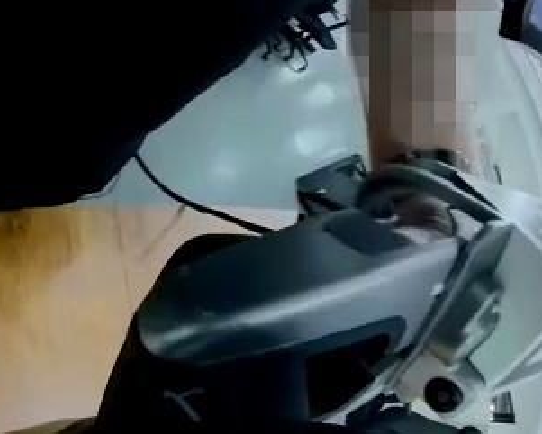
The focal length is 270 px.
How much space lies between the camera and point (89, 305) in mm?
257

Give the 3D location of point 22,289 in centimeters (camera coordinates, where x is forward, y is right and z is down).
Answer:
(20.1, -25.5, 6.1)

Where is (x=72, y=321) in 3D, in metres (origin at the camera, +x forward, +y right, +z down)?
(0.234, -0.219, 0.108)

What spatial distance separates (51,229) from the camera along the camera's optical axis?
0.818 ft

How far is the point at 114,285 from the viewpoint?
0.294m

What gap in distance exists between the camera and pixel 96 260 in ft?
0.938

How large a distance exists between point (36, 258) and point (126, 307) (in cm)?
12.7

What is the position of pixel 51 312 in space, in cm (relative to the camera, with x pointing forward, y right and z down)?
(21.8, -23.4, 9.2)

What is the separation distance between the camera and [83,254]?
274 mm

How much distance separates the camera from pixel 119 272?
307 millimetres

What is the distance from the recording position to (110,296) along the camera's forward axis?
28.5 cm

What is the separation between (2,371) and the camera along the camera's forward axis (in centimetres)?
15.3

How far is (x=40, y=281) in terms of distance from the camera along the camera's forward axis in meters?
0.220
